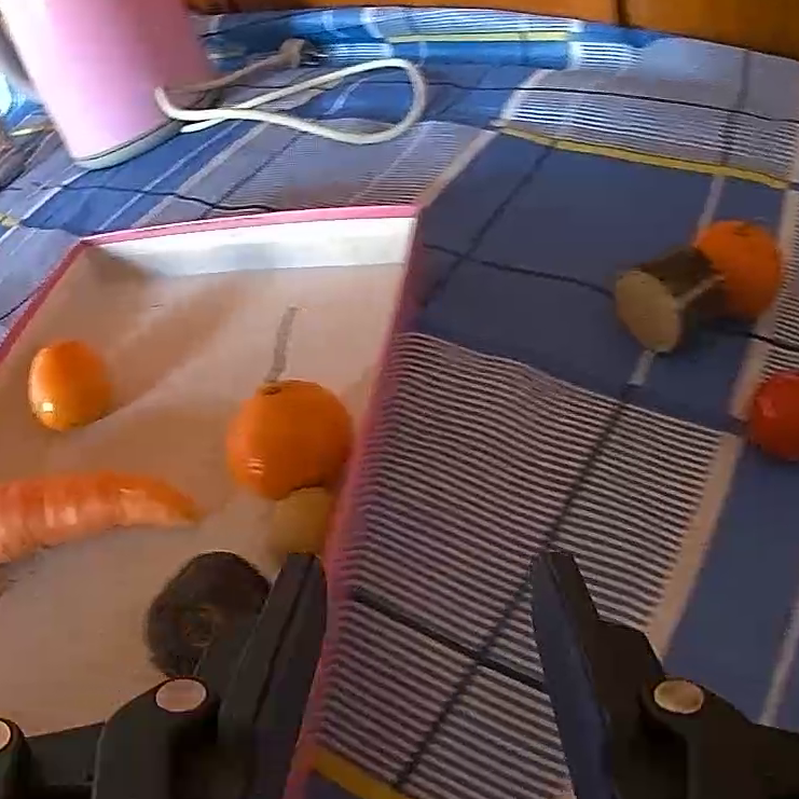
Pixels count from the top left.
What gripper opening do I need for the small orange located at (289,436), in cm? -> Something like 4.1 cm.
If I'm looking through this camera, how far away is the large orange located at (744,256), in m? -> Roughly 0.225 m.
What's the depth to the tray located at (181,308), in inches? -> Somewhere near 11.8 in.
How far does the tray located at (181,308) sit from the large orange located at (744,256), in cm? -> I'd say 24.9 cm.
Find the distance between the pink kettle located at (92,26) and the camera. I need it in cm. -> I'd estimate 39.6 cm.
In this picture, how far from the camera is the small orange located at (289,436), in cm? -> Roughly 19.7 cm from the viewpoint.
